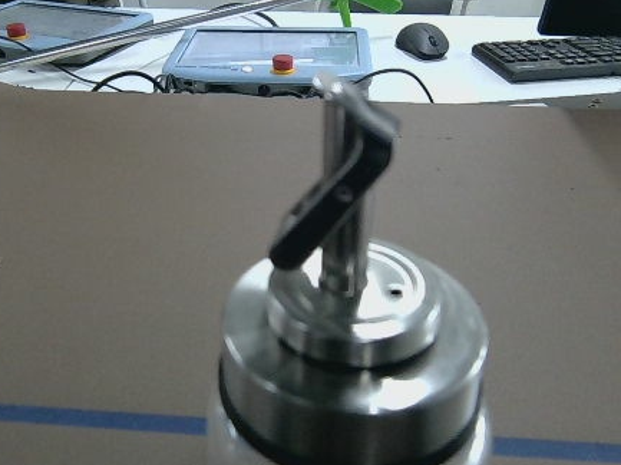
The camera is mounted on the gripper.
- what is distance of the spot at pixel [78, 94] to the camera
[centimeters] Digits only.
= 63.8
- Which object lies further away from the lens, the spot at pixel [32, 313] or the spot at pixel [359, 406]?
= spot at pixel [32, 313]
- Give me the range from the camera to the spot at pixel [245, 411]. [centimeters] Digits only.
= 12.4
